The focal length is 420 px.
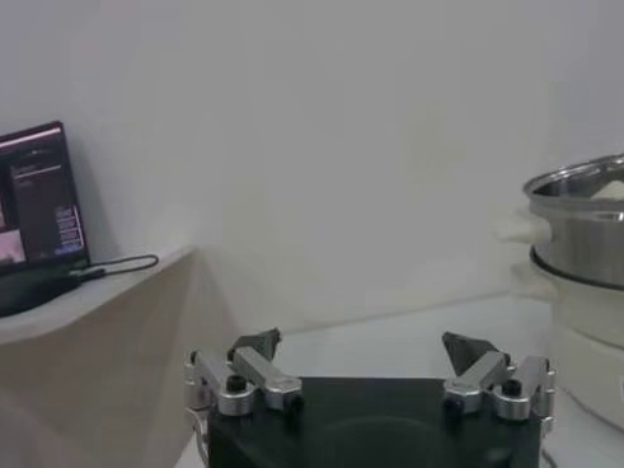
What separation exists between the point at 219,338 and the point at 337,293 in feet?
0.812

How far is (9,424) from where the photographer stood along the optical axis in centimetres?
93.6

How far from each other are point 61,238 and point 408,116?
64.3 centimetres

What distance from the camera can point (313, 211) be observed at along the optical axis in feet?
2.378

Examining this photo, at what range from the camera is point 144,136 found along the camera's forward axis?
29.67 inches

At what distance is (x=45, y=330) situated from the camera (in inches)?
18.50

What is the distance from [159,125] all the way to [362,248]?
41.1 centimetres

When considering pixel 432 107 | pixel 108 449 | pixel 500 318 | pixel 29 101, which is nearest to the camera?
pixel 500 318

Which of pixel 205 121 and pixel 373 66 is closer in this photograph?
pixel 373 66

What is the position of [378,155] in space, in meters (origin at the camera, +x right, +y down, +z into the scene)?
(0.111, -0.129, 0.687)

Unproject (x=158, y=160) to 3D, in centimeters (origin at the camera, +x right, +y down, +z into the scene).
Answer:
(-26.8, -12.8, 75.8)

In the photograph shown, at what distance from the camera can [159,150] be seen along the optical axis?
0.754 metres

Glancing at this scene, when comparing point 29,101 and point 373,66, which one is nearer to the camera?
point 373,66

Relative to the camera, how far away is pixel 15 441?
3.096 feet

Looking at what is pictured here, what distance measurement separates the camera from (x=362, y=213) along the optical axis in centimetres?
71.0

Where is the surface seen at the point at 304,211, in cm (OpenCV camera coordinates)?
(-1.1, -3.8, 72.8)

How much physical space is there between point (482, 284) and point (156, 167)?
0.603 metres

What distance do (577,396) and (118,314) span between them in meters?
0.769

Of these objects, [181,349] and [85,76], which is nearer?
[85,76]

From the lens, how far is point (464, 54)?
24.90 inches

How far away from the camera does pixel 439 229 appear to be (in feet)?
2.270

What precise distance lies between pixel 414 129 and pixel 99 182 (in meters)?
0.567

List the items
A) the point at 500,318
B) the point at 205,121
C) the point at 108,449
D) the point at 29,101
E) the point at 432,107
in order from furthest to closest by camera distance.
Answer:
the point at 108,449 → the point at 29,101 → the point at 205,121 → the point at 432,107 → the point at 500,318
